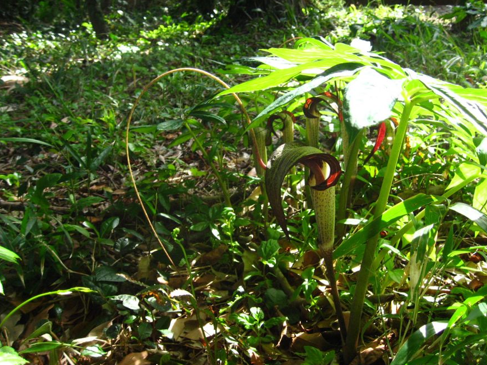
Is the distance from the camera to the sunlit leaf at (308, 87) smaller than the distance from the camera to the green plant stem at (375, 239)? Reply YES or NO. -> YES
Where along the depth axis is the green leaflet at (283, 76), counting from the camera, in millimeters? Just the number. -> 589
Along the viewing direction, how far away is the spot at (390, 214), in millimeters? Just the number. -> 636
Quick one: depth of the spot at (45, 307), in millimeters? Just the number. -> 862
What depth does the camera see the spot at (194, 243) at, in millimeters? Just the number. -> 963
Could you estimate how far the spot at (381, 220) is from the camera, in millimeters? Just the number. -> 631
